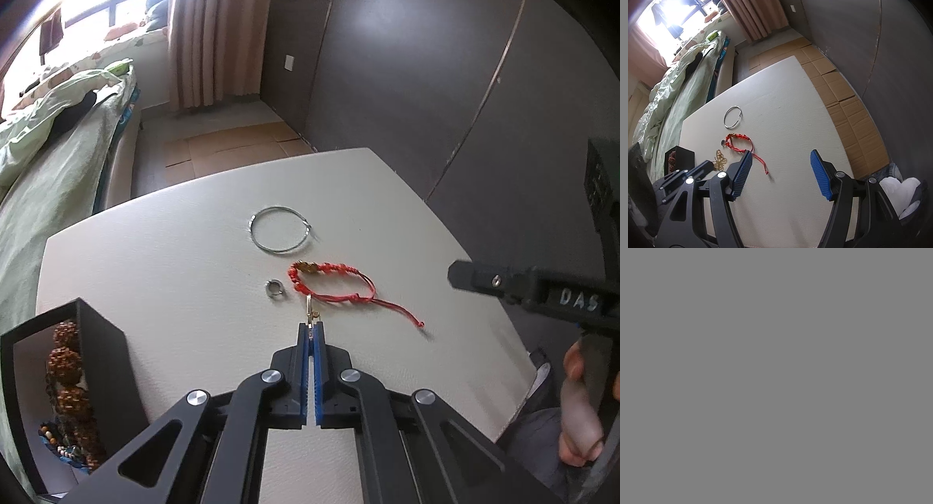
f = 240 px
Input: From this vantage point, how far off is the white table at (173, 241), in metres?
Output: About 0.184 m.
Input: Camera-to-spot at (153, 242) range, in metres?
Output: About 0.179 m.
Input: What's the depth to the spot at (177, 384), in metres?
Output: About 0.121 m.
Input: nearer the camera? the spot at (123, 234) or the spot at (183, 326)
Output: The spot at (183, 326).
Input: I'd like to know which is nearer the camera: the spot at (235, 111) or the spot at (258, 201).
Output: The spot at (258, 201).
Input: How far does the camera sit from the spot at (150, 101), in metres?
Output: About 1.088 m.
